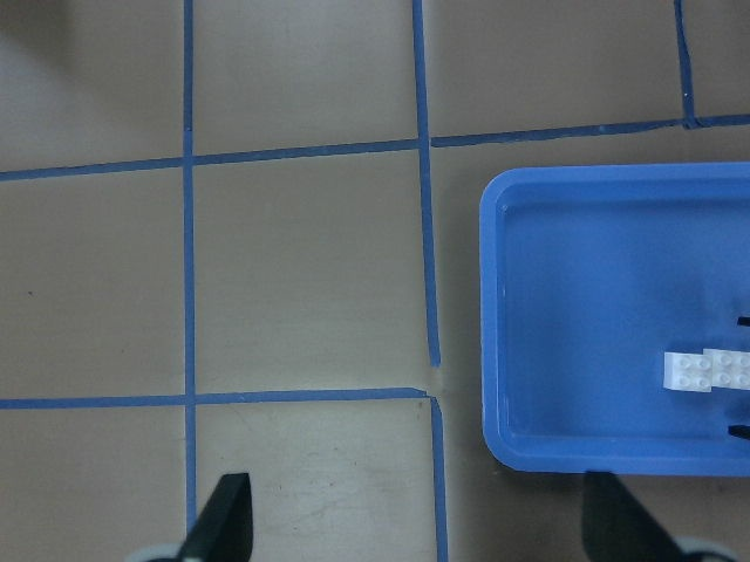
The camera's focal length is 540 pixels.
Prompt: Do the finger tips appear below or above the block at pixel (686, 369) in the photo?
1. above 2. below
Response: 2

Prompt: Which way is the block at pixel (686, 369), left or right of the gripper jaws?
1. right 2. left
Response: 1

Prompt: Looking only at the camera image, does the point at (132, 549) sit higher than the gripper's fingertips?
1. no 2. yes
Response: 1

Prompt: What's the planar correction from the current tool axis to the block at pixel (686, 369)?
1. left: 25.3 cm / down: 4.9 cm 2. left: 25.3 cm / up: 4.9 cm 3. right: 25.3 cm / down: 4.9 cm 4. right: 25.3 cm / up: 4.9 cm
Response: 3

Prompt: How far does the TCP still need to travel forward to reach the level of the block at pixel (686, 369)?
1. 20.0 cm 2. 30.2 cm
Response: 2

